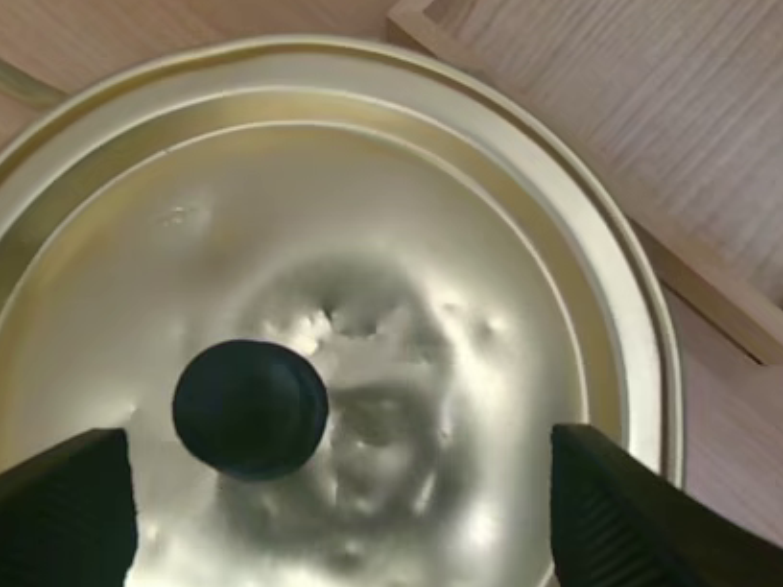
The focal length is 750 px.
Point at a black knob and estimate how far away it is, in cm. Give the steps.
Location: (250, 405)
Edges: (250, 340), (250, 478)
Size in the image = 478 - 340 = 138 px
Real size ≈ 2.4 cm
Depth = focal length · real size / size in the image = 750 · 2.4 / 138 = 13.0 cm
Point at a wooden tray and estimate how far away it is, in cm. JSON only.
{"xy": [759, 8], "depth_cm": 24.3}
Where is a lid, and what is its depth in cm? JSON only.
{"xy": [336, 200], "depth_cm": 16.4}
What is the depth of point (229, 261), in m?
0.161
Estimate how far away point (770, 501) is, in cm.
22.8
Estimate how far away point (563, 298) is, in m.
0.162
